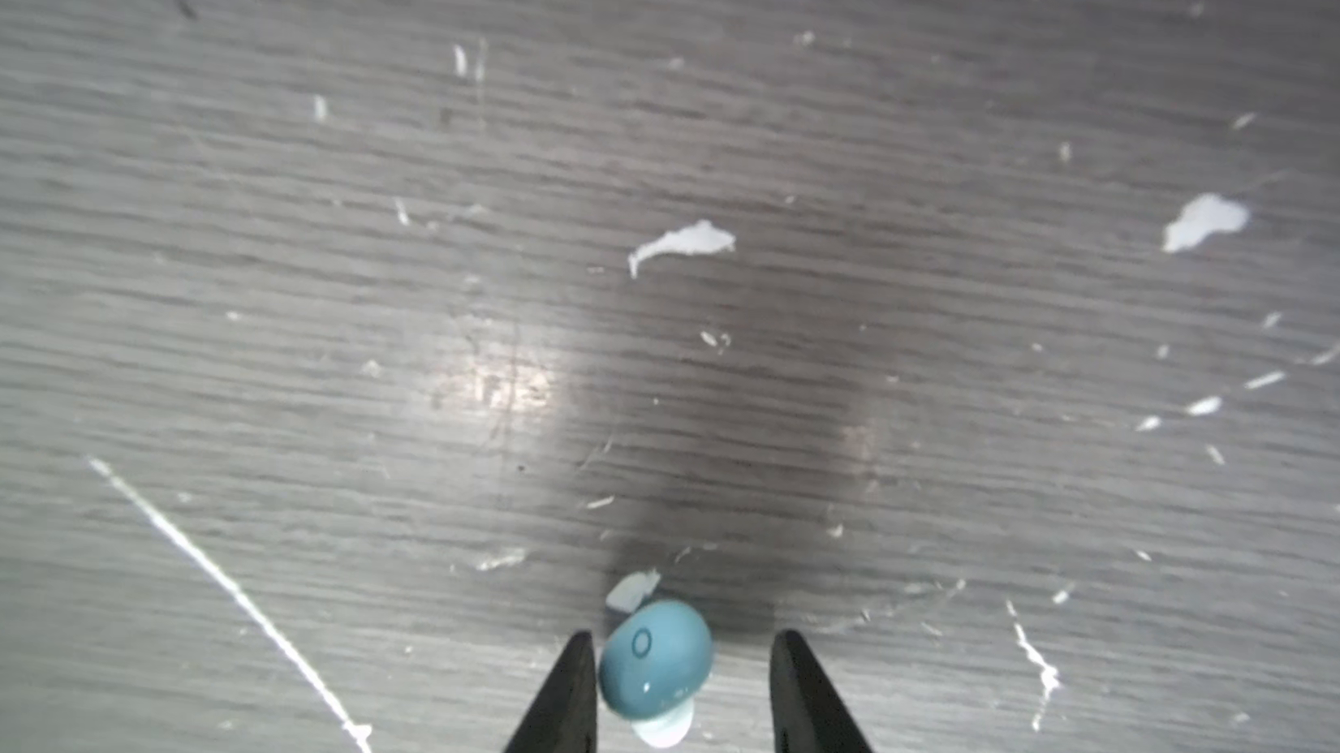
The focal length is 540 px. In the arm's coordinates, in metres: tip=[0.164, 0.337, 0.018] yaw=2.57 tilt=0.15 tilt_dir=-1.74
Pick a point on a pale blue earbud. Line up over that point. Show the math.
Pale blue earbud: at (654, 660)
Where the gripper would land: (697, 657)
Offset right in the picture ≈ -0.008 m
Offset up in the picture ≈ 0.005 m
Picture right, in the arm's axes = (cos(yaw), sin(yaw)) = (cos(2.57), sin(2.57)) = (-0.841, 0.541)
Picture up, in the arm's axes = (-sin(yaw), cos(yaw)) = (-0.541, -0.841)
Move = offset right × picture right + offset up × picture up = -0.008 × (-0.841, 0.541) + 0.005 × (-0.541, -0.841) = (0.004, -0.009) m
Target = tip + move = (0.164, 0.337) + (0.004, -0.009) = (0.168, 0.328) m
Length of the move = √(0.004² + (-0.009)²) = 0.010 m
Lined up already (within 0.02 m)? 0.010 < 0.02, so yes
